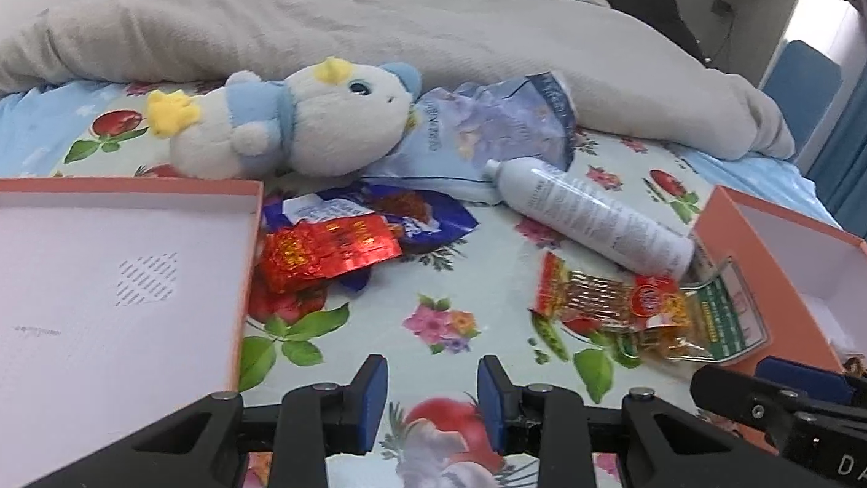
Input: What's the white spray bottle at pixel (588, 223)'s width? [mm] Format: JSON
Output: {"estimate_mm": 58}
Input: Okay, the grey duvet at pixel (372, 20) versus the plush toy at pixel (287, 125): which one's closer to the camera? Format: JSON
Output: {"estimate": "plush toy"}
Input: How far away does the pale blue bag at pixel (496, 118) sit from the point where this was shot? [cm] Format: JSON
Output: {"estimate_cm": 47.1}
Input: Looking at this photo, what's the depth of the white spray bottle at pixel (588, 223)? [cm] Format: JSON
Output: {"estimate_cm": 43.1}
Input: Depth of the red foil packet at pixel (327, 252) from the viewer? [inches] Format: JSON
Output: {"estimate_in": 13.3}
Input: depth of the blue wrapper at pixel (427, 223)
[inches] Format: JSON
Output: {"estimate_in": 17.0}
